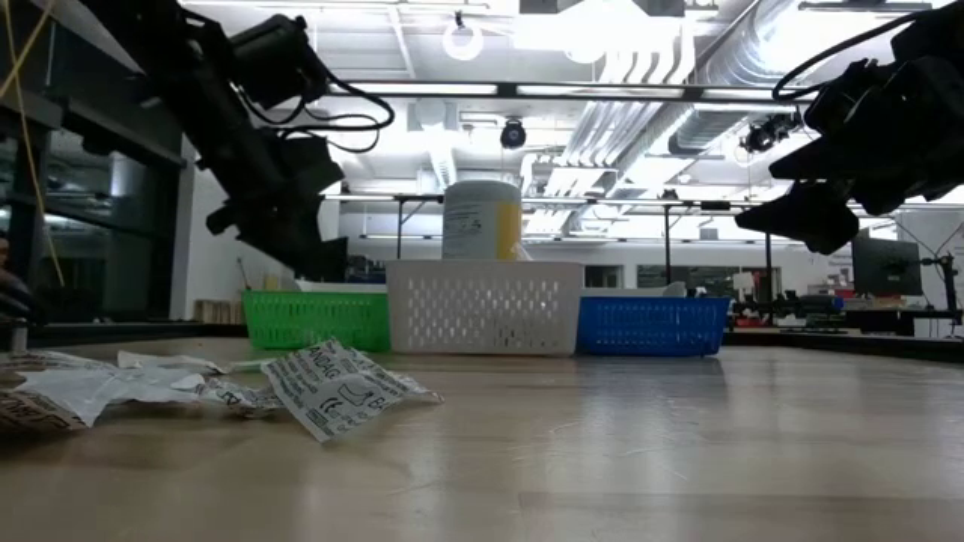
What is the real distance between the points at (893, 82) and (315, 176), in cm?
42.8
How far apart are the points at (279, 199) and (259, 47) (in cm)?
14.1
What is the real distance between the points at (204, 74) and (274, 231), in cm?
14.2
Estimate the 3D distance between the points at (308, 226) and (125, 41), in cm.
20.4
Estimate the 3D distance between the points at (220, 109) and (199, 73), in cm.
3.3
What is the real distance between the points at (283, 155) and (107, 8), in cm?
17.0
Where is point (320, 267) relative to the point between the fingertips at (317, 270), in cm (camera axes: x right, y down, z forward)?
0.9, -0.3, -1.8
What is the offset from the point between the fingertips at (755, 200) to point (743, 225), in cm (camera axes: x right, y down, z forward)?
0.7, 1.6, 3.0
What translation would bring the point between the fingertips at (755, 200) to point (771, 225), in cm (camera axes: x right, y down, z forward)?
2.9, 1.6, 2.8
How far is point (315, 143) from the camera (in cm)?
49.5
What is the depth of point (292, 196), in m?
0.401
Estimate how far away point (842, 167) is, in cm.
33.3
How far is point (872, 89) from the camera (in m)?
0.330
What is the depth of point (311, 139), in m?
0.492
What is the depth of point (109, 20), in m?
0.399
